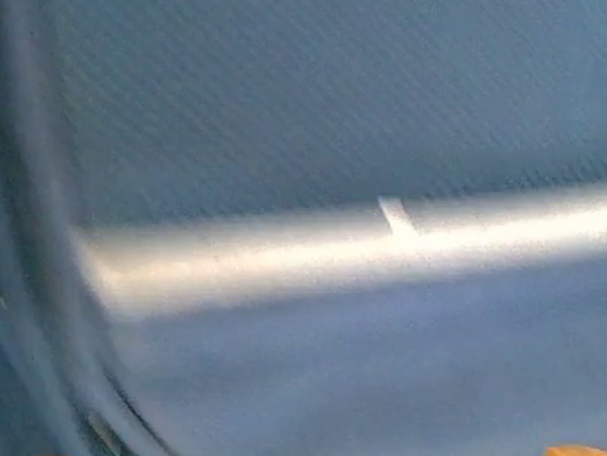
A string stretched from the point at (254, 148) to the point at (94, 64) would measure 3.6 centimetres.
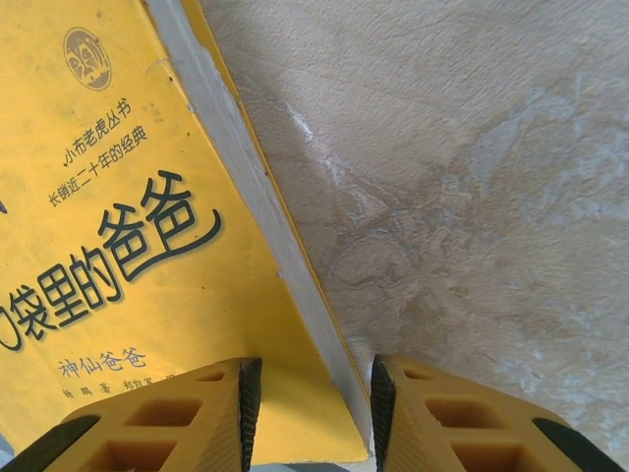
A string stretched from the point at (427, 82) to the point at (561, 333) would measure 5.9 centimetres.
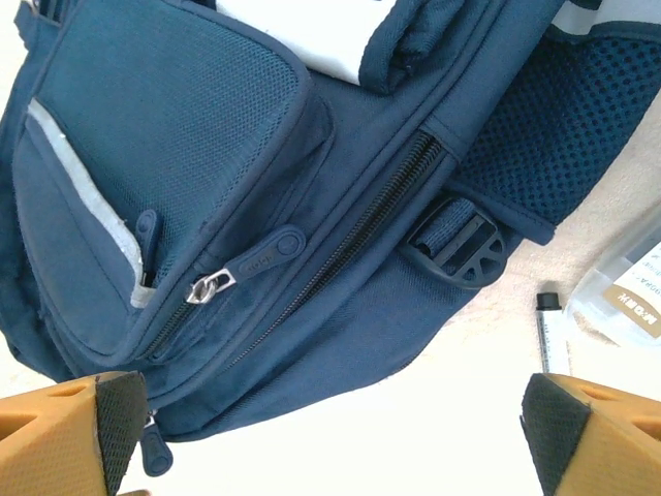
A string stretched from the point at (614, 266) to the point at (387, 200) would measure 10.4 centimetres.
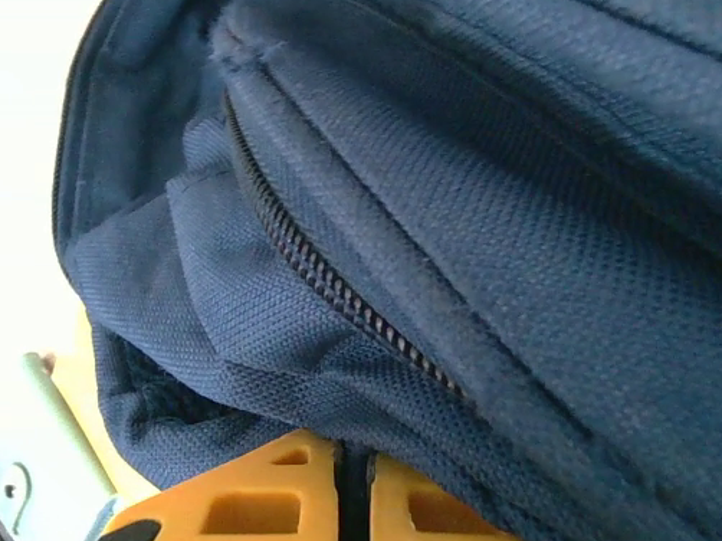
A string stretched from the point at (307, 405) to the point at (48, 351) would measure 30.7 centimetres.
